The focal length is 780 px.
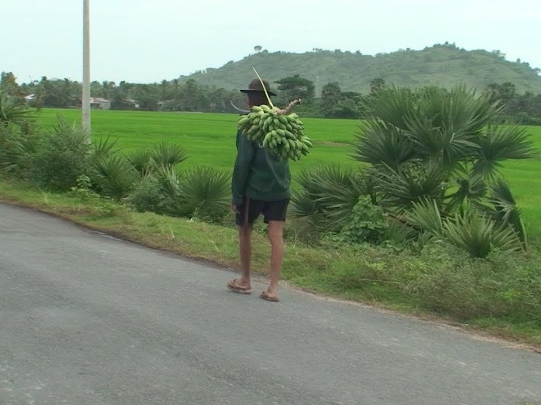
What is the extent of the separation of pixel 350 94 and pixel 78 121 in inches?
1120

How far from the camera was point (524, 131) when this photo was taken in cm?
1067

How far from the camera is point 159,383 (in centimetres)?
444

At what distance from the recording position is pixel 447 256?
25.9ft

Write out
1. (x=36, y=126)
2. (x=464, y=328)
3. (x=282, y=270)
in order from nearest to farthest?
(x=464, y=328)
(x=282, y=270)
(x=36, y=126)

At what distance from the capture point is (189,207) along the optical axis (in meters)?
12.8

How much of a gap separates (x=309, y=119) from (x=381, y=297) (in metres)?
49.1

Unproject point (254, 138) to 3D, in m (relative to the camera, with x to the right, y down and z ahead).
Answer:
(-0.13, -0.53, 6.44)

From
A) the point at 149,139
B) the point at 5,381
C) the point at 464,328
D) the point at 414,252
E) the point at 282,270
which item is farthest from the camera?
the point at 149,139

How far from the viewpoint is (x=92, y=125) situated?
134ft

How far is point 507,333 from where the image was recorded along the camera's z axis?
5866mm

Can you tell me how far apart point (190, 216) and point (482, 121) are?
4933mm

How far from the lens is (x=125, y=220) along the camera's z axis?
10977mm

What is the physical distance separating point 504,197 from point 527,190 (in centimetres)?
735

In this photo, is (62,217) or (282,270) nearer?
(282,270)

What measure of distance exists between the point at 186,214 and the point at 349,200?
3.21 m

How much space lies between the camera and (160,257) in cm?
855

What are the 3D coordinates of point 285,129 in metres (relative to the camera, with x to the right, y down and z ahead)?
(0.13, -0.62, 6.51)

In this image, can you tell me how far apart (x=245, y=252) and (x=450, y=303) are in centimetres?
182

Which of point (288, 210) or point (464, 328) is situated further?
point (288, 210)

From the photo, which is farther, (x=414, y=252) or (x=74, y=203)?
(x=74, y=203)

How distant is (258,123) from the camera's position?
6.41 metres

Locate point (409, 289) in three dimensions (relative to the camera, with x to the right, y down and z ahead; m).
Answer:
(1.21, 0.77, 6.79)
